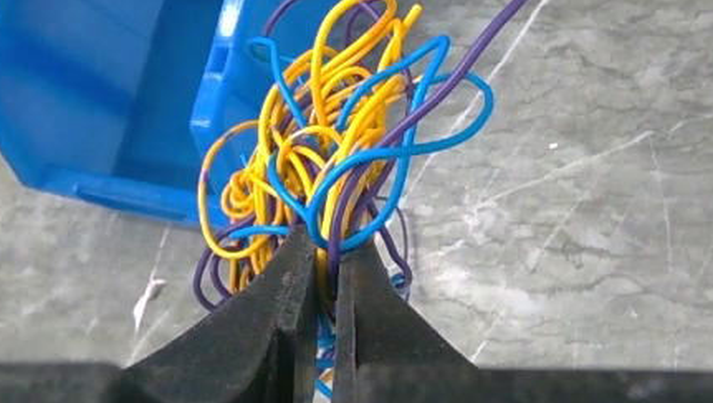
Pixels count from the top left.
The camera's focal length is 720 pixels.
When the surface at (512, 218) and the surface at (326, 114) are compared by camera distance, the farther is the surface at (512, 218).
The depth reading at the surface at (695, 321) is 0.32 m.
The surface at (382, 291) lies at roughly 0.11 m from the camera.
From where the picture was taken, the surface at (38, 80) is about 0.39 m away.
